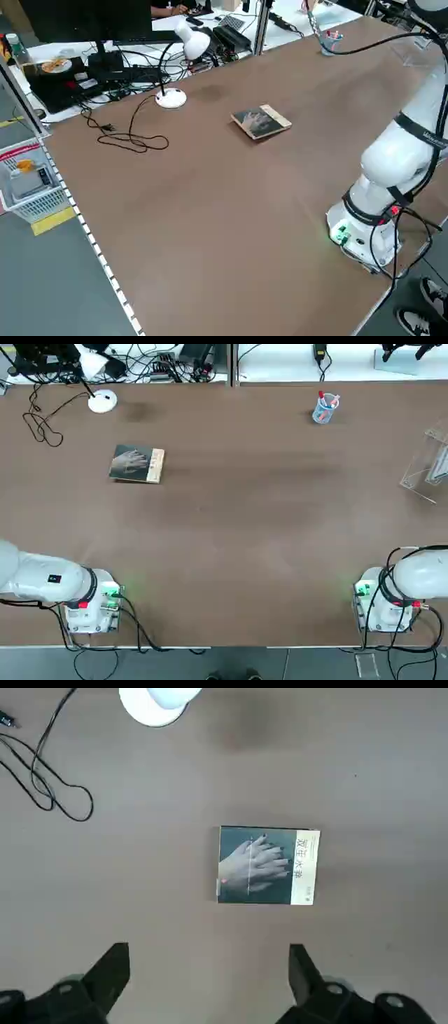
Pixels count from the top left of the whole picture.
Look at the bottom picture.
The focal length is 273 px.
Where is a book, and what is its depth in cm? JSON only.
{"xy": [269, 865], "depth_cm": 57.7}
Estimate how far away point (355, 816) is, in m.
0.574
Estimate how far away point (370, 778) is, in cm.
55.8
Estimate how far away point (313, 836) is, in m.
0.569
